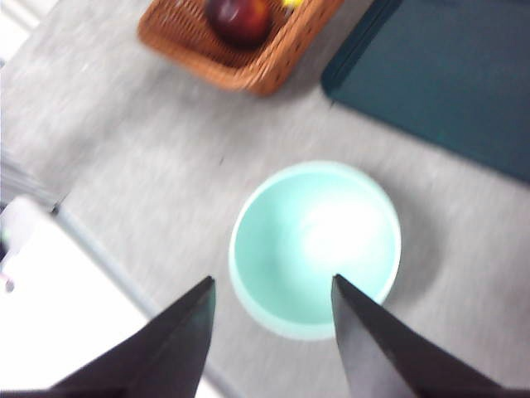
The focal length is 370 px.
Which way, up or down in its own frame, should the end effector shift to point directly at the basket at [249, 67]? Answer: up
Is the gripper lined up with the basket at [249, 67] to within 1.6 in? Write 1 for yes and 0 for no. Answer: 0
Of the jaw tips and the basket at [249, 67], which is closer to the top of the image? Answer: the basket at [249, 67]
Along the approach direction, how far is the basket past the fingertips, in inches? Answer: 9.3
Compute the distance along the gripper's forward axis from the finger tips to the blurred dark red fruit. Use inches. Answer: 11.5
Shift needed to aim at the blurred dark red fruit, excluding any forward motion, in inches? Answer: left by 1.1; up by 4.0
